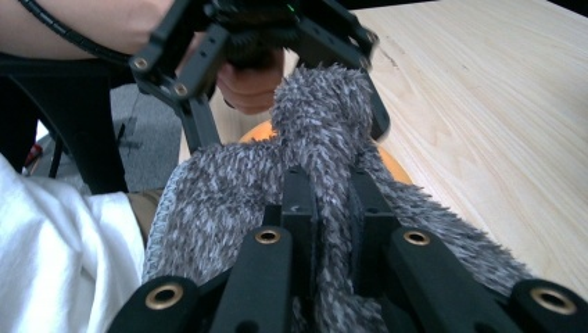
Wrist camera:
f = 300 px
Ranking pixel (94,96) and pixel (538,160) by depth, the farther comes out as pixel (94,96).
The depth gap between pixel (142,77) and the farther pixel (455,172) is 0.102 meters.
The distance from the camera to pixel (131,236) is 0.299 meters.
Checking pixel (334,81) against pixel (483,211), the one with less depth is pixel (334,81).
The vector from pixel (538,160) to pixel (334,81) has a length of 0.237 meters.
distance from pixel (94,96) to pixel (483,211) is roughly 0.432 meters
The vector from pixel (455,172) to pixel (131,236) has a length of 0.310 meters.
